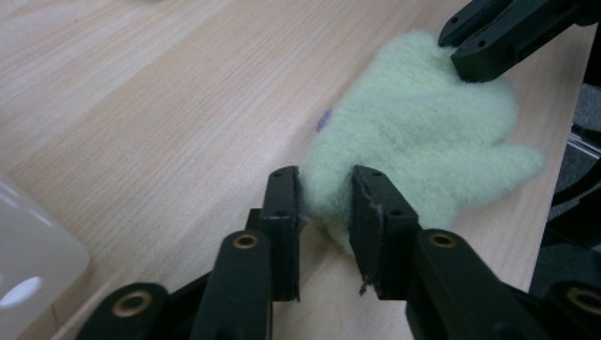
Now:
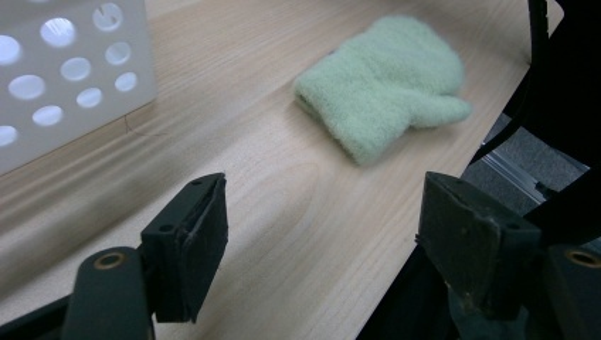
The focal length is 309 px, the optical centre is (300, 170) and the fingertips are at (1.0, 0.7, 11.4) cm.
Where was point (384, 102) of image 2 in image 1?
[412, 188]
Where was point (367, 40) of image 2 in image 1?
[372, 92]
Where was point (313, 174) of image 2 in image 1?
[337, 319]
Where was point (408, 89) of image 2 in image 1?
[447, 151]
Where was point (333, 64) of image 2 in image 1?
[332, 145]
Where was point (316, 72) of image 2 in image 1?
[315, 171]
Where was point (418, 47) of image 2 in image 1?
[448, 78]
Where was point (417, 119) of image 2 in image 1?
[468, 203]
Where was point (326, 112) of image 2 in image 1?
[335, 227]
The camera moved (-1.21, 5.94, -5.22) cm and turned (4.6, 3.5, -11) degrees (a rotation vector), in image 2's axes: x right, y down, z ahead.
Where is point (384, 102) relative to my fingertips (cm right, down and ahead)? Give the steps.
Match in image 1: (412, 188)
Lens distortion: small
With the camera's turn undone = (412, 188) rotated by (-4.6, -3.5, 11) degrees = (384, 231)
Disparity in y = 231 - 102 = 129 px
Pixels from centre = 231 - 170 = 61 px
Depth = (focal length × move down - pixels from centre × move ahead) / disparity = (309 × 5.94 - 61 × (-5.22)) / 129 = (1835.46 - (-318.42)) / 129 = 2153.88 / 129 = 16.7 cm
Right of the camera = (x - centre x) × depth / focal length = (384 - 300) × 16.7 / 309 = 4.5 cm
Down from the camera = (y - centre y) × depth / focal length = (102 - 170) × 16.7 / 309 = -3.7 cm
Offset = (right, down, depth) - fingertips = (4.5, -3.7, 16.7) - (1.0, 0.7, 11.4) = (3.5, -4.4, 5.3) cm
Is that point where the fingertips would close? no
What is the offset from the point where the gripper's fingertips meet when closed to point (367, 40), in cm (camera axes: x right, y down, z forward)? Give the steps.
Match in image 1: (372, 92)
Lens distortion: small
With the camera's turn undone = (372, 92) rotated by (-4.6, -3.5, 11) degrees = (362, 131)
Disparity in y = 131 - 40 = 91 px
Pixels from centre = 131 - 170 = -39 px
Depth = (focal length × move down - pixels from centre × move ahead) / disparity = (309 × 5.94 - (-39) × (-5.22)) / 91 = (1835.46 - 203.58) / 91 = 1631.88 / 91 = 17.9 cm
Right of the camera = (x - centre x) × depth / focal length = (367 - 300) × 17.9 / 309 = 3.9 cm
Down from the camera = (y - centre y) × depth / focal length = (40 - 170) × 17.9 / 309 = -7.5 cm
Offset = (right, down, depth) - fingertips = (3.9, -7.5, 17.9) - (1.0, 0.7, 11.4) = (2.9, -8.2, 6.5) cm
Is that point where the fingertips would close? no
